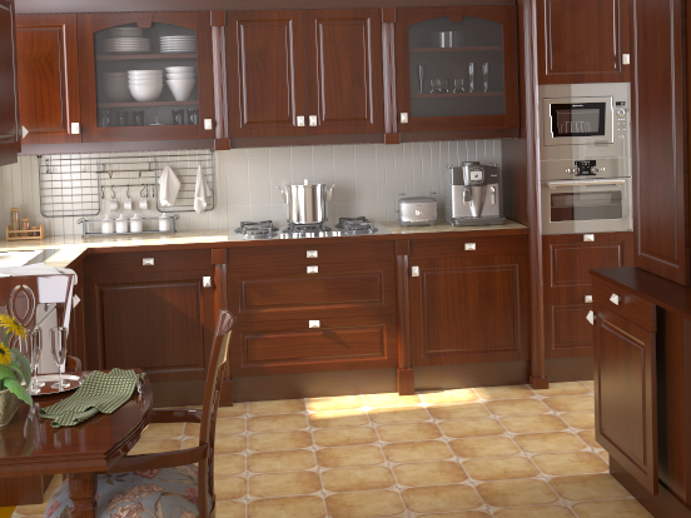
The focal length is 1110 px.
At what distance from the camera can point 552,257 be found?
18.4 feet

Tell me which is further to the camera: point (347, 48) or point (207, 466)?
point (347, 48)

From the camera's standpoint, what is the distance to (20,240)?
18.9ft

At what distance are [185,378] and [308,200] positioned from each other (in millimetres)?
1066

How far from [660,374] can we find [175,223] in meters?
3.05

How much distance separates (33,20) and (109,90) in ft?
1.62

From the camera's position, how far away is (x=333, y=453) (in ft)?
15.5

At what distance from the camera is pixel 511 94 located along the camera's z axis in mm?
5600

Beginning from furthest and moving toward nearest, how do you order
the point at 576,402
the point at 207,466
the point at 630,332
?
the point at 576,402 → the point at 630,332 → the point at 207,466

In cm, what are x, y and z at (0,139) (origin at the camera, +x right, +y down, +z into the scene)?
(-133, -46, 429)

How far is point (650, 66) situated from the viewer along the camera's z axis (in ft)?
12.8

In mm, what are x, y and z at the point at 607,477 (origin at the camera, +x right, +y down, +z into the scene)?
(1003, 831, 4283)

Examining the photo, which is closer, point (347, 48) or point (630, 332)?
point (630, 332)

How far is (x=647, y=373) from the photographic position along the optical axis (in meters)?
3.67

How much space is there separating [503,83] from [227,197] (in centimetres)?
161

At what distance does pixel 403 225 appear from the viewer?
18.9 ft

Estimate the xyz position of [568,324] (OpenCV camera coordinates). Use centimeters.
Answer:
(114, 33, 567)

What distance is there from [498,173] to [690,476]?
2.48m

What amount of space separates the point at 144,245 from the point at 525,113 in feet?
6.55

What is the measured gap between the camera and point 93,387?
9.04ft

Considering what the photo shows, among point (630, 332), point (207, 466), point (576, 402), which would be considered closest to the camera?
point (207, 466)

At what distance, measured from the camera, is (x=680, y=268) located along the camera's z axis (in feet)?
12.4

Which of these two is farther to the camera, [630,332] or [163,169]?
[163,169]
